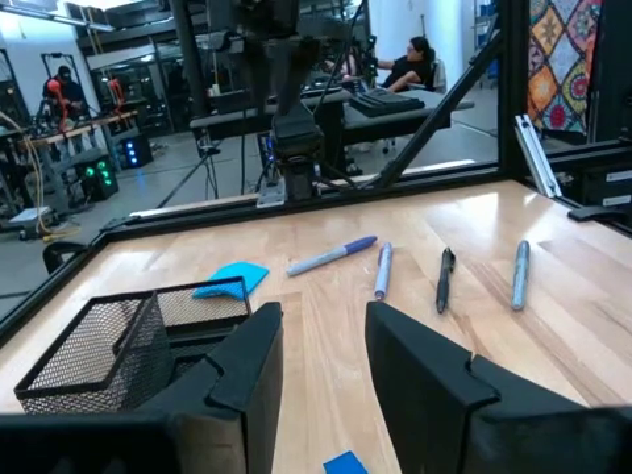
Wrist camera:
The camera sees point column 91, row 182 at a depth of 453 centimetres.
In the depth comparison of point column 108, row 29 and point column 341, row 335, the closer one is point column 341, row 335.
The distance from the camera to point column 541, row 88 is 382 centimetres.
From point column 435, row 19 to point column 541, row 88 it is 196 centimetres.
Point column 292, row 244 appears at a camera distance of 61 centimetres.
The picture puts point column 435, row 19 at a depth of 517 centimetres.
The depth of point column 274, row 67 is 51 centimetres.
